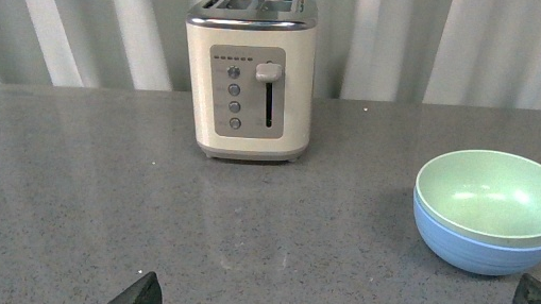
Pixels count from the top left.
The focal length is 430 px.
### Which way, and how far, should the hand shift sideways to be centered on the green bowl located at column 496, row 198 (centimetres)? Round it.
About 20 cm right, I think.

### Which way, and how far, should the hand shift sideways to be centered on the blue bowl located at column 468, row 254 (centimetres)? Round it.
About 14 cm right, I think.

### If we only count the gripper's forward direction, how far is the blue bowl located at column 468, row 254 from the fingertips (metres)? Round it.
Roughly 0.20 m ahead of the tips.

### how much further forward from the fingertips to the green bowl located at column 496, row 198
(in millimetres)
That'd be 301 mm.

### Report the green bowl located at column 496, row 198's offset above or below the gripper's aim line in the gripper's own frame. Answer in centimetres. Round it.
It's 15 cm down in the gripper's frame.

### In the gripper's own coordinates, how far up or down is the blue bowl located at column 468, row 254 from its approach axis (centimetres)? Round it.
Shift 15 cm down.

